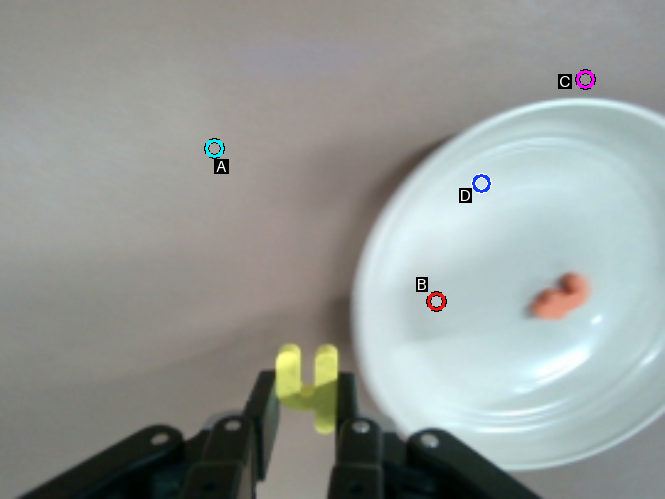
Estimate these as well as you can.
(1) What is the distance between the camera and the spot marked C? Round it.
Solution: That's 20 cm.
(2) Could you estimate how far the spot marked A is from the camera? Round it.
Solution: 19 cm from the camera.
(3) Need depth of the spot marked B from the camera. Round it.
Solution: 22 cm from the camera.
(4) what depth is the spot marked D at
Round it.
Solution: The spot marked D sits about 20 cm away.
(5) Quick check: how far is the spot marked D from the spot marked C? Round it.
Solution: About 7 cm apart.
